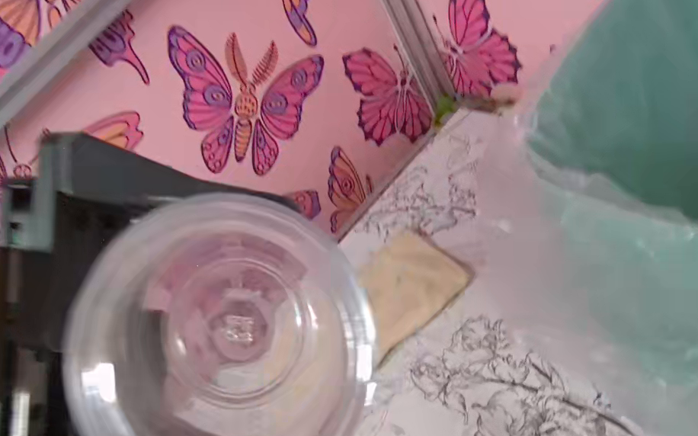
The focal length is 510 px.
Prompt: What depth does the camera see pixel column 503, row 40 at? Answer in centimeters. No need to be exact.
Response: about 71cm

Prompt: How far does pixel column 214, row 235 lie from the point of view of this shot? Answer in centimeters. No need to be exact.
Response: about 14cm

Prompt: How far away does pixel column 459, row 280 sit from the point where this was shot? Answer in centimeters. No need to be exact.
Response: about 57cm

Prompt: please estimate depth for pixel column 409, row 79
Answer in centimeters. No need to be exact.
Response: about 84cm

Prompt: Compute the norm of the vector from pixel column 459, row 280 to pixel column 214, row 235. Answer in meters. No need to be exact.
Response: about 0.47m

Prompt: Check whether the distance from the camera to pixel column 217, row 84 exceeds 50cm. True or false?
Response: true

